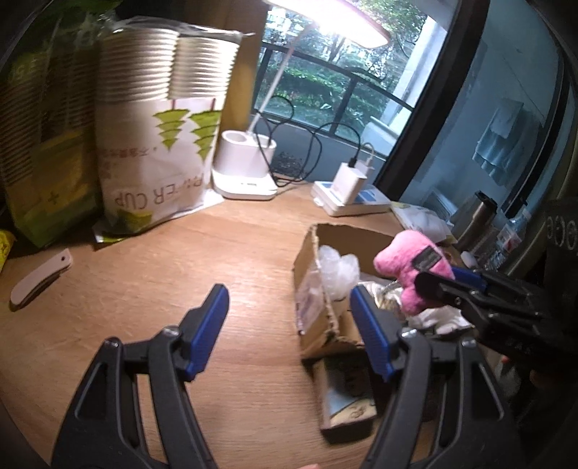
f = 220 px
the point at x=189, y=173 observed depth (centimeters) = 21.8
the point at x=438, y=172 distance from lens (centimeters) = 190.2
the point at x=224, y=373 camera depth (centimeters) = 14.7
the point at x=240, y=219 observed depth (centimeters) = 29.1
